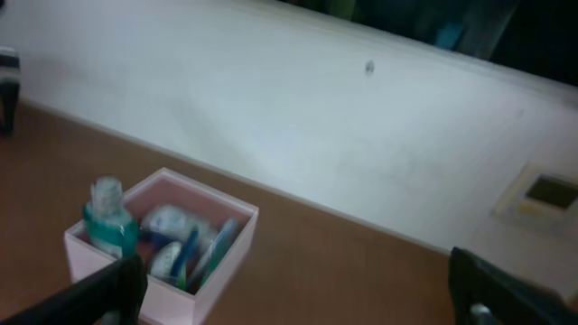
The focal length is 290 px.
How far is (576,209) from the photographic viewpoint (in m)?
0.559

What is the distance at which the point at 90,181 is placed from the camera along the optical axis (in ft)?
1.926

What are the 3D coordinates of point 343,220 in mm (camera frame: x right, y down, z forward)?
(133, 138, 684)

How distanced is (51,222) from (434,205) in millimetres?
728

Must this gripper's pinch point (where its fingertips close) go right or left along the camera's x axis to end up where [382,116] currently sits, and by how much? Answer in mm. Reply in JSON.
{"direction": "right", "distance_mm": 189}

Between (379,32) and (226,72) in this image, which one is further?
(226,72)

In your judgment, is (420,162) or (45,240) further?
(420,162)

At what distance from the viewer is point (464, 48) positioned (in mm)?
520

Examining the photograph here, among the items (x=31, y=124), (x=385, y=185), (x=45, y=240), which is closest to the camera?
(x=45, y=240)

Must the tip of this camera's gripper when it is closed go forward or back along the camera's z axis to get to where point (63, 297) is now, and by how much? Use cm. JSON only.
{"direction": "back", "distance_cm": 3.0}

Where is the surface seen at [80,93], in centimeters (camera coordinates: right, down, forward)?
(-52.1, -17.2, 73.5)

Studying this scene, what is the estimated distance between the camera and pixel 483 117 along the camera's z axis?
0.532 meters

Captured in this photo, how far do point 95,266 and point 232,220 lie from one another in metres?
0.209

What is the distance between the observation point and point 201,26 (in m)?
0.587

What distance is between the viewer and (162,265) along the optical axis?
0.414 metres

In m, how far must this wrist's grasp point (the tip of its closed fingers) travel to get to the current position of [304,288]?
0.441

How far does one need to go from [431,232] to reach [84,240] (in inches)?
26.06

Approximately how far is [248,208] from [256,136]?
0.713ft

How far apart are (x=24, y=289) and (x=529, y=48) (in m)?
0.854

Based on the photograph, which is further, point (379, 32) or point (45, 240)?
point (379, 32)

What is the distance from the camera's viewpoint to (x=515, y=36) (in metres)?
0.497

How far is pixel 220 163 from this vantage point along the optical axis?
28.51 inches

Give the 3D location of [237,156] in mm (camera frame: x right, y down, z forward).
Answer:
(-116, -11, 703)

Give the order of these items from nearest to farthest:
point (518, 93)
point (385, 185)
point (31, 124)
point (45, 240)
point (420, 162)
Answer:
point (45, 240)
point (518, 93)
point (420, 162)
point (385, 185)
point (31, 124)

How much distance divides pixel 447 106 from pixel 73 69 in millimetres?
843

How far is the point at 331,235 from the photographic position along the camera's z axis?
0.630 metres

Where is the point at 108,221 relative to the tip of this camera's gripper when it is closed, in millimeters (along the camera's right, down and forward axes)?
(-210, 37, 250)
